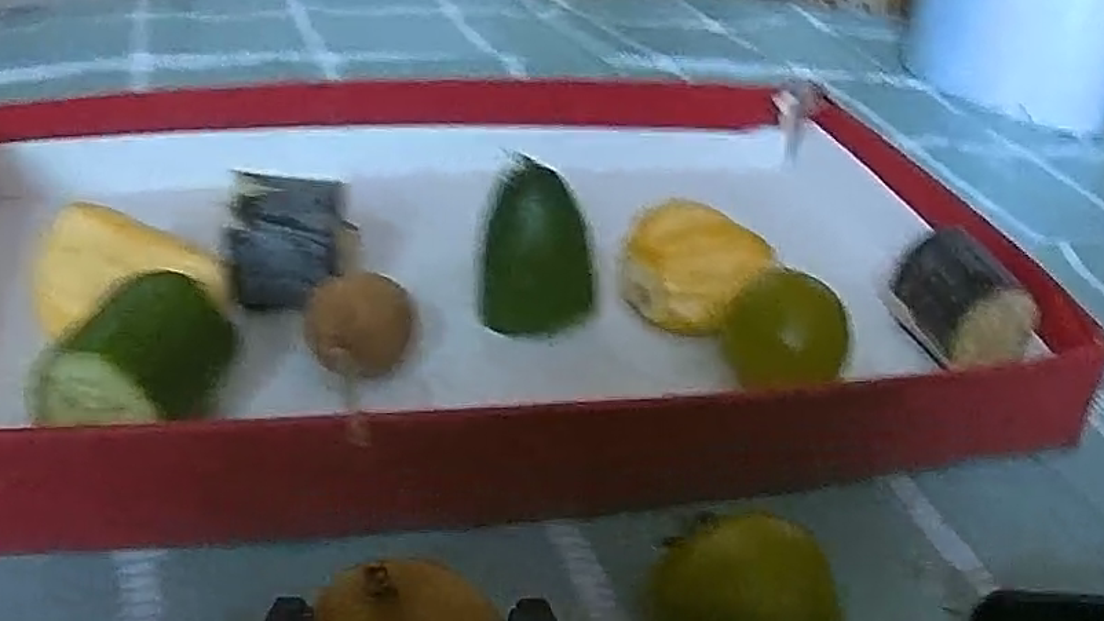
To close the gap between the green wedge at (532, 263) and the dark log at (964, 298) by moving only the green wedge at (532, 263), which way should the arm slide it in the image, left or right?

Right.

Keeping the brown fruit at (359, 320) visible while masking the green fruit at (744, 599), from which side of the image should a card slide in: right or left?

Right.

Rotate the picture 90 degrees anticlockwise: which edge, top or bottom, is the dark block at (285, 233) now closer to?

Bottom.

One person says the brown fruit at (359, 320) is left of the dark log at (964, 298) in the camera view; another says right. Which word did the correct person use: right or left?

Left.

Scrolling through this picture from its lower end, which of the dark log at (964, 298) or the green fruit at (744, 599) do you come across first?

The green fruit.

If you walked around to the far side and faced the camera, would the green wedge at (532, 263) be on your right or left relative to the dark block at (285, 233)?

Left.

